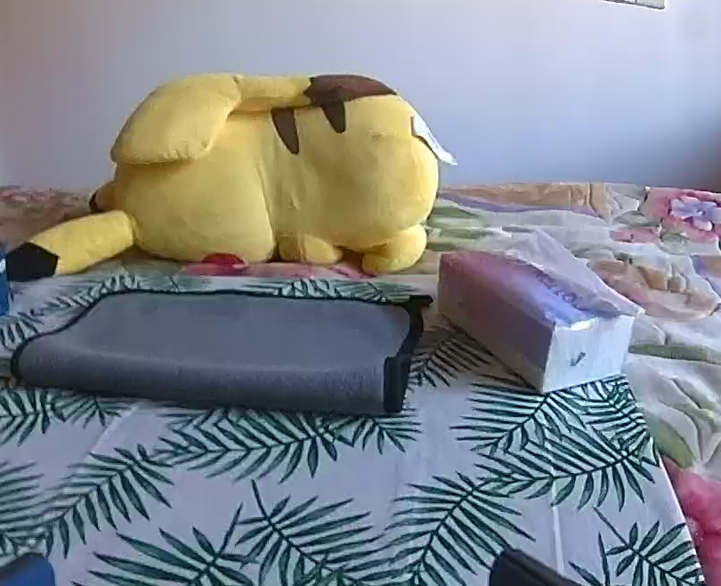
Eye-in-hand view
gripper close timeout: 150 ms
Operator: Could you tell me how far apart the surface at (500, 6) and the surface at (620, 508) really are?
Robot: 146.2 cm
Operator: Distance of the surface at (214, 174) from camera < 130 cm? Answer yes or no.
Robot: yes
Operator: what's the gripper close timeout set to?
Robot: The gripper close timeout is 150 ms.
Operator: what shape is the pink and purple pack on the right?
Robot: It's a rectangular block, like a box.
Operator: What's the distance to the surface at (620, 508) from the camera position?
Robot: 34.0 cm
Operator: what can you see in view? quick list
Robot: A yellow plush toy, a folded grey cloth with black edging, a tissue pack, a leaf-print cloth and a floral cover.
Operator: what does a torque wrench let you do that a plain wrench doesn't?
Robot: It lets you tighten a fastener to a specific torque.
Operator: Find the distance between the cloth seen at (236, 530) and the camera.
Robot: 31.8 cm
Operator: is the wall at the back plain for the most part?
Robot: Yes, mostly plain.
